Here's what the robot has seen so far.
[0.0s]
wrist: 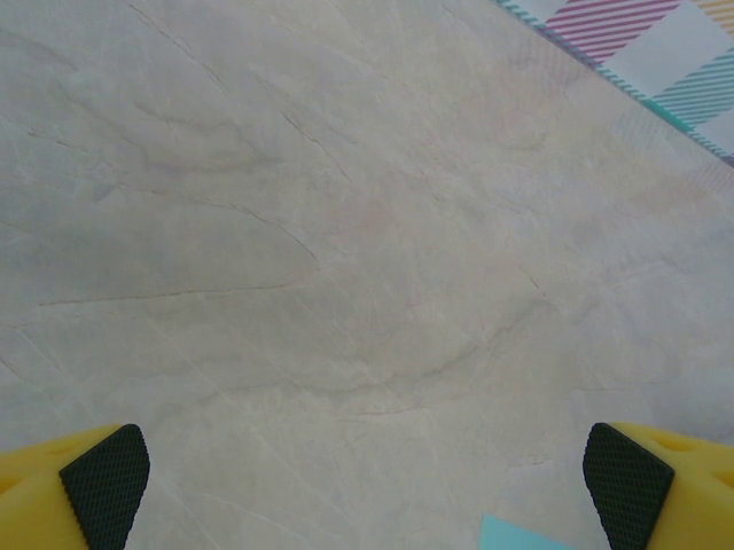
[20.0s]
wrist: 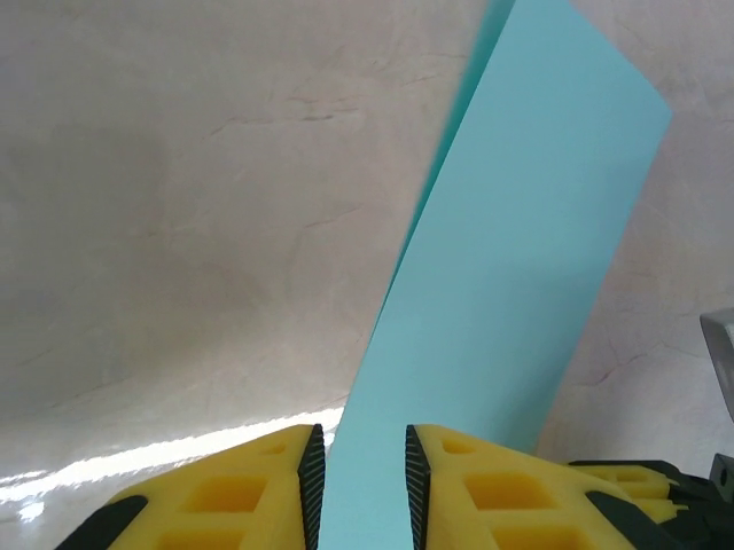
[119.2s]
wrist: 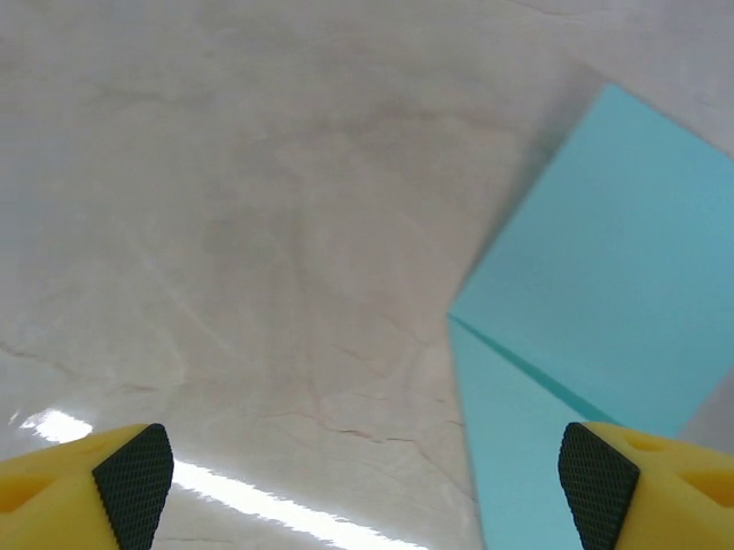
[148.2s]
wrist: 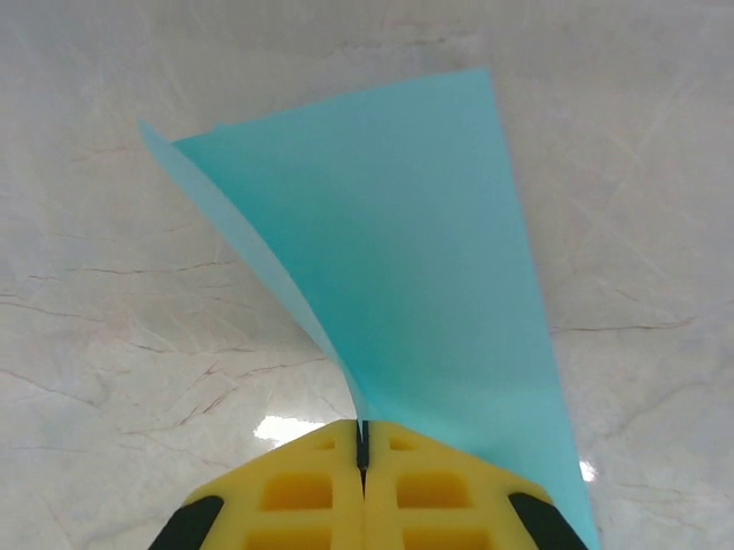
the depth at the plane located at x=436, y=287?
4.9 in

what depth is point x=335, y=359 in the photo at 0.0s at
8.6 in

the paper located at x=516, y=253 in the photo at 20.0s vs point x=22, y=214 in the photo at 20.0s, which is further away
The paper located at x=516, y=253 in the photo at 20.0s

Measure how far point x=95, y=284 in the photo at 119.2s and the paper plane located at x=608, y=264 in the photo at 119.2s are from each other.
7.2 in

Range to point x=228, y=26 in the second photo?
4.0 in

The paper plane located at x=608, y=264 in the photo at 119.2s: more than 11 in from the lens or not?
No

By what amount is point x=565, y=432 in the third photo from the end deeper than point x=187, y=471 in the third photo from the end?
5.1 in

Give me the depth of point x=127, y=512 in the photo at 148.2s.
5.6 in

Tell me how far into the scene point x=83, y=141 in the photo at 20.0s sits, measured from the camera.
3.6 in

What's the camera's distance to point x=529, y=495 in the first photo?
9.9 in

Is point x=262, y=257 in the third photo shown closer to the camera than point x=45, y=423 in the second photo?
No

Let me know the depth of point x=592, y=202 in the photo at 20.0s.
7.0 in

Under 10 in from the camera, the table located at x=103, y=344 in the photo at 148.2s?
Yes

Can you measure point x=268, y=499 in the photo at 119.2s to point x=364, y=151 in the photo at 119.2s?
4.8 in

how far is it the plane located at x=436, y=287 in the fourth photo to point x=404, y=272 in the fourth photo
0.4 in

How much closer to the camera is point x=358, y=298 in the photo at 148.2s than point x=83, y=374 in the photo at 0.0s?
1.6 in

